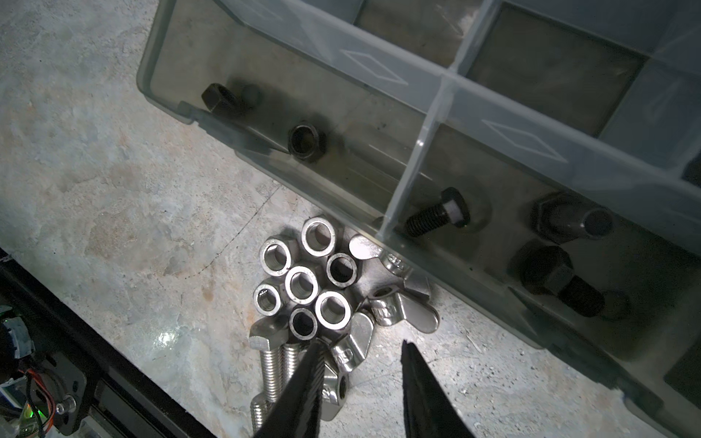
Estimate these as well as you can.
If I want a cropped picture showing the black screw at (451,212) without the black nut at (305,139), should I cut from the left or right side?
left
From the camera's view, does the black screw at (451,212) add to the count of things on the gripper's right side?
yes
